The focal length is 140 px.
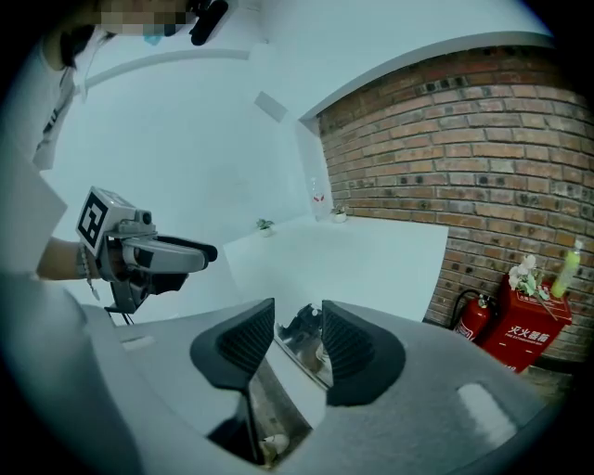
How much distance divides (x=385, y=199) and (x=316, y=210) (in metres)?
0.38

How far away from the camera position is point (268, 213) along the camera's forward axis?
89.3cm

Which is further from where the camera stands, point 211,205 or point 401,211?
point 211,205

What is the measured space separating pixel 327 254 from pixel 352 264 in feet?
0.29

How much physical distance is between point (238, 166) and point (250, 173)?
7.8 centimetres

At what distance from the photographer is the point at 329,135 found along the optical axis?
798 mm

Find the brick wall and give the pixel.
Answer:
(464,140)

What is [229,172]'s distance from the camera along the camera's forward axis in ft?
2.44

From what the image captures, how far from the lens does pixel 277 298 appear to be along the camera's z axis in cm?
27.4

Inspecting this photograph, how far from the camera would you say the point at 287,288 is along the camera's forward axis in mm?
300

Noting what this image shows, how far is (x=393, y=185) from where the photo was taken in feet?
2.00

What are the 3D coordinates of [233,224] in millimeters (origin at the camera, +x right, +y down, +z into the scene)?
(-371, -63, 793)

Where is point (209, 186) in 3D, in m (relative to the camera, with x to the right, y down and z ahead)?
(-0.487, -0.274, 0.698)

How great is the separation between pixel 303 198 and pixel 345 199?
0.29 metres

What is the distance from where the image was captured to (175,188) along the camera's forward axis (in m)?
0.61

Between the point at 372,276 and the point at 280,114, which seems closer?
the point at 372,276

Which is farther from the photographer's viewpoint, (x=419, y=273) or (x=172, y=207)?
(x=172, y=207)

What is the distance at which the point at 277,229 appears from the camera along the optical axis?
0.76 m
